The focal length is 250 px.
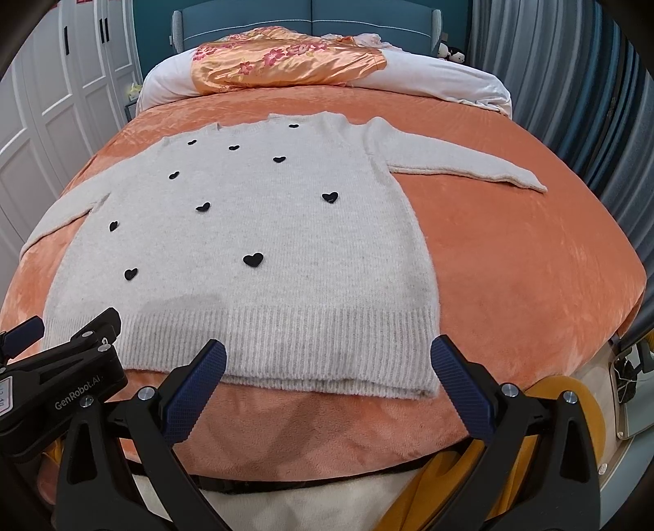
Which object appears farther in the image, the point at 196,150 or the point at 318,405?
the point at 196,150

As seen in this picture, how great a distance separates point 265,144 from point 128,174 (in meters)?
0.288

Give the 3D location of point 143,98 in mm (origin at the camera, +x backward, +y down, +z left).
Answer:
(-693, -734, 806)

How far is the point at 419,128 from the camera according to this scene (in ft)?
1.697

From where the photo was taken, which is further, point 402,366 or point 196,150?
point 196,150

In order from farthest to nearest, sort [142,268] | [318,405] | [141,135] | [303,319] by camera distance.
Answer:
[141,135] > [142,268] > [303,319] > [318,405]

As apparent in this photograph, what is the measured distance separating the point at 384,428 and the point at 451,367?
0.352ft

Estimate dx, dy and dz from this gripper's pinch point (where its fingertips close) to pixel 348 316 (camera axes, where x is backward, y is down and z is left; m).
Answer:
(-0.073, 0.005, -0.017)

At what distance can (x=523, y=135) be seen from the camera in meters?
0.669

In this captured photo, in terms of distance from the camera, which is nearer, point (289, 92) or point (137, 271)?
point (137, 271)

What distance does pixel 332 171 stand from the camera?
1.108 ft

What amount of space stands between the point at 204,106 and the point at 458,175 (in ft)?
2.597

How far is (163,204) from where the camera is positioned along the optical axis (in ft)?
0.974

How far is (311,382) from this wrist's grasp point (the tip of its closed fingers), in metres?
0.069

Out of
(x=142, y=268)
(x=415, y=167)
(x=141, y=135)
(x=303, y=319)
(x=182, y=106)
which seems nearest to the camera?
(x=303, y=319)

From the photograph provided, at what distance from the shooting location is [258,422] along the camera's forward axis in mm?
158

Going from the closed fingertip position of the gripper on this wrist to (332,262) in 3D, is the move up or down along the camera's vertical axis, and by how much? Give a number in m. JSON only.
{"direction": "up", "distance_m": 0.039}

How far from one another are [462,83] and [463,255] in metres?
0.994

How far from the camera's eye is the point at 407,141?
1.359 ft

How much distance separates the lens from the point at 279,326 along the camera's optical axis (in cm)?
19.6

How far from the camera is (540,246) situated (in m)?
0.280

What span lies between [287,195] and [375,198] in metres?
0.108

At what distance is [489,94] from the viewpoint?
791 mm

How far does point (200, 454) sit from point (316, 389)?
112 mm

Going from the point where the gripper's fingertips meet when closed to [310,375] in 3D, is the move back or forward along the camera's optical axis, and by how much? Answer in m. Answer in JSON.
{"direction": "forward", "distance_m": 0.043}

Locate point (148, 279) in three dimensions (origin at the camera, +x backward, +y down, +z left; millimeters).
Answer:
(-219, 15, 189)

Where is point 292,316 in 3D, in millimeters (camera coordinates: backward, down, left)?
(-201, 42, 28)
